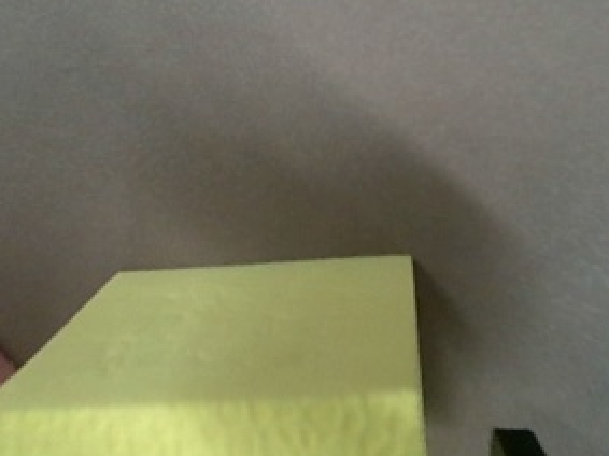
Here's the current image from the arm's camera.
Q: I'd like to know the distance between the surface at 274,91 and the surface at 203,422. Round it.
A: about 0.07 metres
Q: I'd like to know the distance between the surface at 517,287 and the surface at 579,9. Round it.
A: about 0.05 metres
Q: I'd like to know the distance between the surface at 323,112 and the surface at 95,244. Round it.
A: about 0.06 metres
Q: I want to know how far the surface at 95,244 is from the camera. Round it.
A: about 0.17 metres
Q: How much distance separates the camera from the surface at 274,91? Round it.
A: about 0.16 metres
